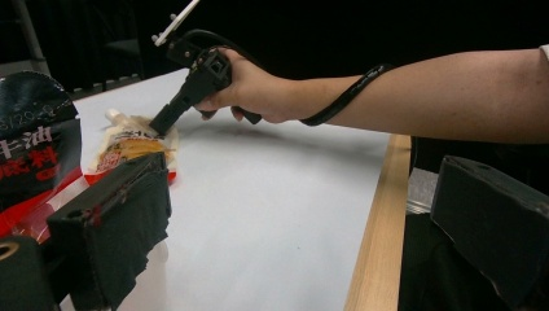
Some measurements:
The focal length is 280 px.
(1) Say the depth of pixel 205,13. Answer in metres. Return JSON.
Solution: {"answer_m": 1.338}
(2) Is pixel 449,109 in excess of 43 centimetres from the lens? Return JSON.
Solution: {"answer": false}
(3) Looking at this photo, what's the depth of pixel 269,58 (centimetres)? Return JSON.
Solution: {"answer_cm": 125.6}
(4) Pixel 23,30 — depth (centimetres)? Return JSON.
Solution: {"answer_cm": 136.1}
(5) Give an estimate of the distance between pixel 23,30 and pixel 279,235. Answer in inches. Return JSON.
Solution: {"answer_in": 70.2}
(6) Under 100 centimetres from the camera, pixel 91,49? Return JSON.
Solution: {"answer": false}
